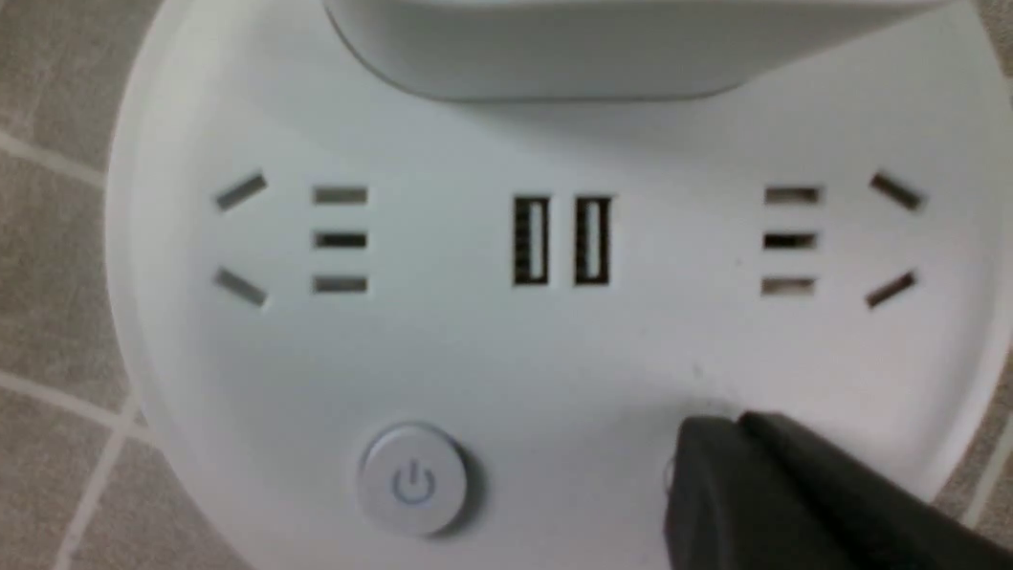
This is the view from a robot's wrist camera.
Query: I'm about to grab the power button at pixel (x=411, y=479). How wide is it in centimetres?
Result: Around 1.5 cm
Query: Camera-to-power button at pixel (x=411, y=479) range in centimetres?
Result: Around 12.2 cm
